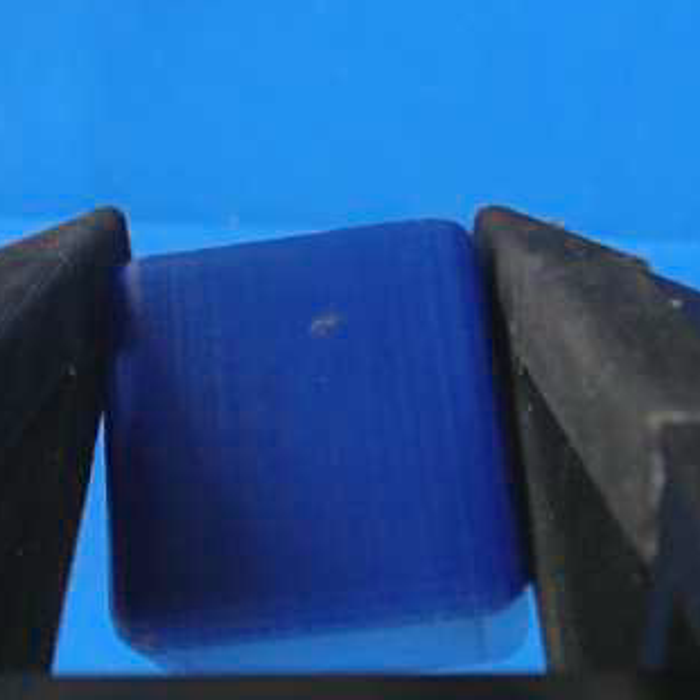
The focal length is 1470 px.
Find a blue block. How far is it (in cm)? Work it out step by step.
Position in the image: (308, 450)
Edges: (108, 485), (502, 433)
Size in the image = √((502 - 108)² + (485 - 433)²) = 397 px
Physical size ≈ 3.4 cm
Depth = focal length × physical size / size in the image = 1470 × 3.4 / 397 = 12.6 cm
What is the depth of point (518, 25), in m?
0.382
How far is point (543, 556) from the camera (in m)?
0.125
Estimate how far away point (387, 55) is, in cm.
37.9
